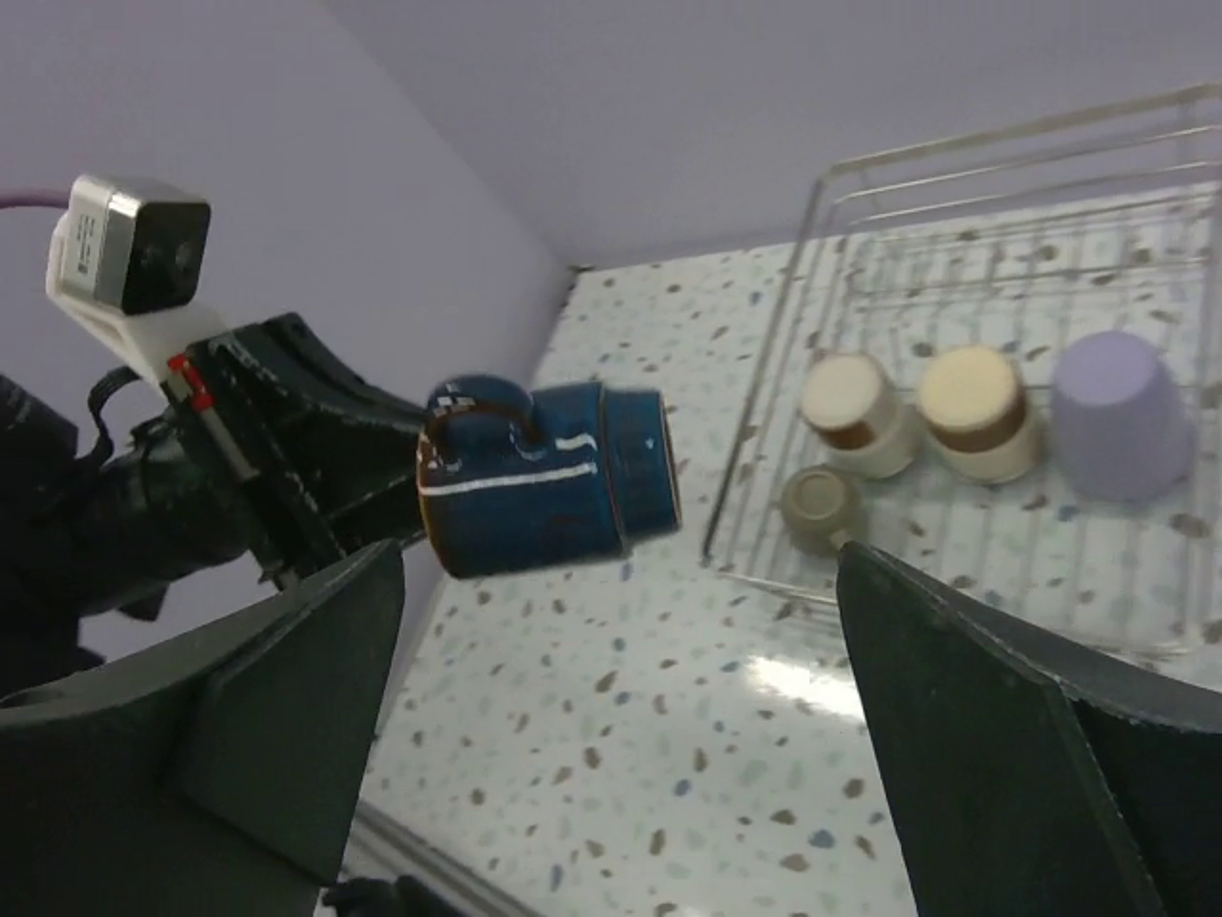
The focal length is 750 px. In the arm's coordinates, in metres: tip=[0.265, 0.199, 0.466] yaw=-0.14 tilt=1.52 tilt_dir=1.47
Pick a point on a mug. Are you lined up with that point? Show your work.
Mug: at (556, 478)
Spot straight below the gripper: (1044, 864)
Gap right in the image ≈ -0.048 m
Gap up in the image ≈ 0.060 m
Image right, in the arm's axes = (cos(yaw), sin(yaw)) = (cos(-0.14), sin(-0.14)) = (0.990, -0.140)
Image up, in the arm's axes = (-sin(yaw), cos(yaw)) = (0.140, 0.990)
Move = gap right × image right + gap up × image up = -0.048 × (0.990, -0.140) + 0.060 × (0.140, 0.990) = (-0.039, 0.066) m
New position = tip + move = (0.265, 0.199) + (-0.039, 0.066) = (0.226, 0.265) m
Distance to move = √((-0.039)² + 0.066²) = 0.077 m
Lined up (within 0.02 m)? 0.077 ≥ 0.02, so no
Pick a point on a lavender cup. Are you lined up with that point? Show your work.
Lavender cup: at (1125, 413)
Spot straight below the gripper: (1044, 864)
Gap right in the image ≈ 0.128 m
Gap up in the image ≈ 0.205 m
Image right, in the arm's axes = (cos(yaw), sin(yaw)) = (cos(-0.14), sin(-0.14)) = (0.990, -0.140)
Image up, in the arm's axes = (-sin(yaw), cos(yaw)) = (0.140, 0.990)
Move = gap right × image right + gap up × image up = 0.128 × (0.990, -0.140) + 0.205 × (0.140, 0.990) = (0.155, 0.185) m
New position = tip + move = (0.265, 0.199) + (0.155, 0.185) = (0.420, 0.384) m
Distance to move = √(0.155² + 0.185²) = 0.241 m
Lined up (within 0.02 m)? 0.241 ≥ 0.02, so no
